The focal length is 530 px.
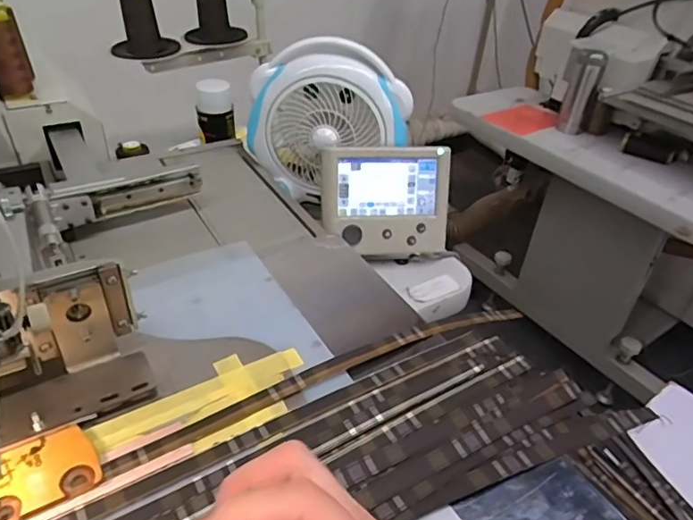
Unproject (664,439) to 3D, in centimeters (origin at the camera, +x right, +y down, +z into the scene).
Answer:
(56.3, 31.7, 94.7)

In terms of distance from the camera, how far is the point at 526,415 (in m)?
0.489

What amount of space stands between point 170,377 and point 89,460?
97 millimetres

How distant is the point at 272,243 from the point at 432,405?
318 millimetres

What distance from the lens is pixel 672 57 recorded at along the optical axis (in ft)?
4.655

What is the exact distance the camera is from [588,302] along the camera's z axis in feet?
5.171

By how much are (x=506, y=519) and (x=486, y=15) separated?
255.6 centimetres

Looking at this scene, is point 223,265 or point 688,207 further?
point 688,207

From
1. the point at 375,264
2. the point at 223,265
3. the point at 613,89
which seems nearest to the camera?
the point at 223,265

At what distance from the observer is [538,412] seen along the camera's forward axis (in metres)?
0.496

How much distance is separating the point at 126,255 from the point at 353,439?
375 millimetres

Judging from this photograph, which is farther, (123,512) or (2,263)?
(2,263)

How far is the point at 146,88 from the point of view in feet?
3.110

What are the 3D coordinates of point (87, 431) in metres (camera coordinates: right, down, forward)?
(-0.217, 0.144, 0.452)

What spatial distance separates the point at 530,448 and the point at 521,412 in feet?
0.112

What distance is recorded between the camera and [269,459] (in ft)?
0.708

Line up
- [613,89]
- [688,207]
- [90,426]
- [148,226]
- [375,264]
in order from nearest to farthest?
[90,426] < [148,226] < [375,264] < [688,207] < [613,89]

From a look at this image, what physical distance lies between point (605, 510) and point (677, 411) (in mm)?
649

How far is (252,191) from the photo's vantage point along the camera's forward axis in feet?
2.598

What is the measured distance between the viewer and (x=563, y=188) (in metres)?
1.373

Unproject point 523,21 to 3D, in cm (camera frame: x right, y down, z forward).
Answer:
(82.9, -111.4, 248.1)

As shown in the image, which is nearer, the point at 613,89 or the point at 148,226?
the point at 148,226

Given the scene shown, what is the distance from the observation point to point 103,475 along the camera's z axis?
41.8 centimetres
